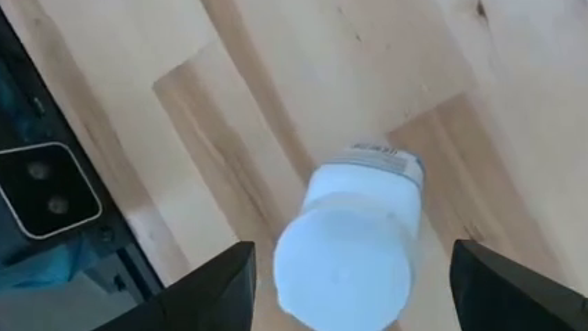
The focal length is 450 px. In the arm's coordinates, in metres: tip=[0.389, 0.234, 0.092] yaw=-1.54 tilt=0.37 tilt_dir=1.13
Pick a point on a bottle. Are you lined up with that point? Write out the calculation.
Bottle: at (343, 251)
Where the gripper would land: (369, 247)
Offset right in the picture ≈ -0.007 m
Offset up in the picture ≈ -0.002 m
Picture right, in the arm's axes = (cos(yaw), sin(yaw)) = (cos(-1.54), sin(-1.54)) = (0.031, -1.000)
Picture up, in the arm's axes = (-sin(yaw), cos(yaw)) = (1.000, 0.031)
Move = offset right × picture right + offset up × picture up = -0.007 × (0.031, -1.000) + (-0.002) × (1.000, 0.031) = (-0.002, 0.007) m
Goal = tip + move = (0.389, 0.234) + (-0.002, 0.007) = (0.387, 0.241) m
Distance to move = √((-0.002)² + 0.007²) = 0.007 m
Lined up (within 0.02 m)? 0.007 < 0.02, so yes
